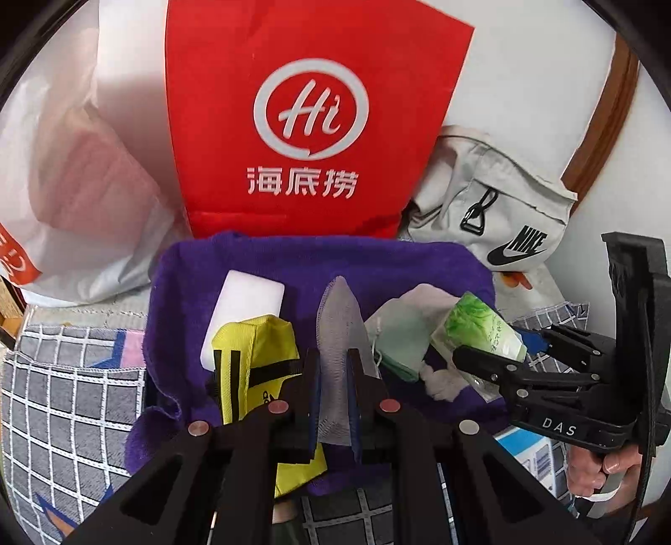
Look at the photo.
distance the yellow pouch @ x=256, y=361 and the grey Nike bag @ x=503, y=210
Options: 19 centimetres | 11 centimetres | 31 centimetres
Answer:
31 centimetres
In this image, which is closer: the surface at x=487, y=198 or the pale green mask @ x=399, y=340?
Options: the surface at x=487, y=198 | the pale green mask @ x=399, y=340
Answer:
the pale green mask @ x=399, y=340
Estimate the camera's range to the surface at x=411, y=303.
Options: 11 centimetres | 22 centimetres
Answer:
22 centimetres
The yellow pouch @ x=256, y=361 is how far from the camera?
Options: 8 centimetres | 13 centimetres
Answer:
13 centimetres
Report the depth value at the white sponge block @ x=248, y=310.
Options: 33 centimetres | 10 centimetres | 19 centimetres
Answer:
19 centimetres
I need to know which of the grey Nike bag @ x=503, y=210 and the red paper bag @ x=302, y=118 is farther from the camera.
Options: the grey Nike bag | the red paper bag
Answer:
the grey Nike bag
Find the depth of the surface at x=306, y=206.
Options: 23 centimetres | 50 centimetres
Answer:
23 centimetres
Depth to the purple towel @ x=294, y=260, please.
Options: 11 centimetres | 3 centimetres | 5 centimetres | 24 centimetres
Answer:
24 centimetres
